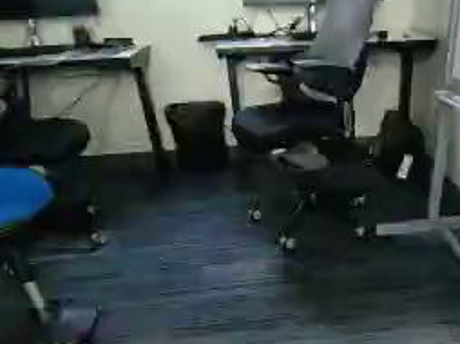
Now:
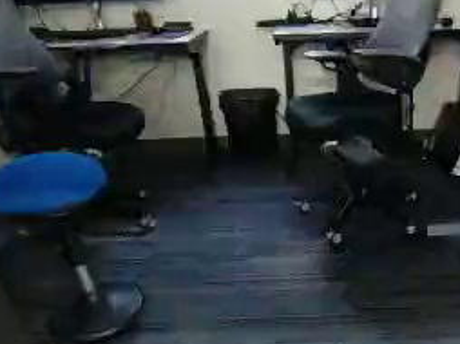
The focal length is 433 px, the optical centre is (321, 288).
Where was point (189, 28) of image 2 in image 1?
[130, 43]
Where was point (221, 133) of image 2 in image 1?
[169, 146]
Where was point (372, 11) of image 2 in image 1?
[310, 25]
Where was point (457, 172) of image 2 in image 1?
[401, 175]
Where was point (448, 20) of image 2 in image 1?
[382, 33]
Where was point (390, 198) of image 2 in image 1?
[338, 202]
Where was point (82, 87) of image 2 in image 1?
[21, 104]
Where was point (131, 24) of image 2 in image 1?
[69, 40]
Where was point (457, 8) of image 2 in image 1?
[389, 21]
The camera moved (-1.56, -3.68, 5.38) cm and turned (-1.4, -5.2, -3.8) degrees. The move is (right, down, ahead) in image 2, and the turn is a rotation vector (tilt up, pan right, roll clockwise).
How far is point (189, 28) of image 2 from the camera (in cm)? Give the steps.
In image 1: (130, 43)
Lens distortion: small
Corrected for the turn = (130, 43) rotated by (1.4, 5.2, 3.8) degrees = (189, 27)
Parallax in y = 27 - 28 = -1 px, too small to triangulate
Estimated depth ≈ 256.8 cm
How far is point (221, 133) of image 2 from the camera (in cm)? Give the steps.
In image 1: (169, 146)
Lens distortion: small
Corrected for the turn = (169, 146) rotated by (1.4, 5.2, 3.8) degrees = (221, 130)
Parallax in y = 130 - 133 = -3 px, too small to triangulate
Estimated depth ≈ 300.0 cm
